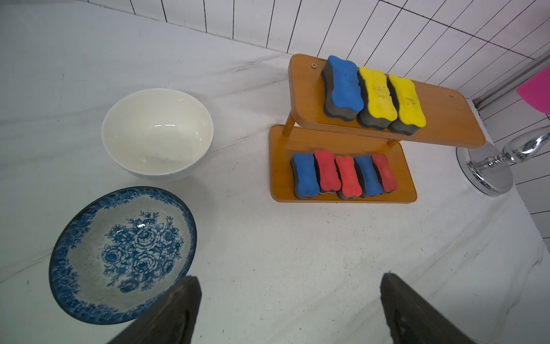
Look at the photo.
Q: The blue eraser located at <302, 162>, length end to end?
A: About 2.7 in
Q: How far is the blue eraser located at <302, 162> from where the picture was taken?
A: About 12.3 in
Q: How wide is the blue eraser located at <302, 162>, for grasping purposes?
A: About 1.4 in
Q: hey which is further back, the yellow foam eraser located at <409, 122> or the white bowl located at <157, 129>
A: The white bowl
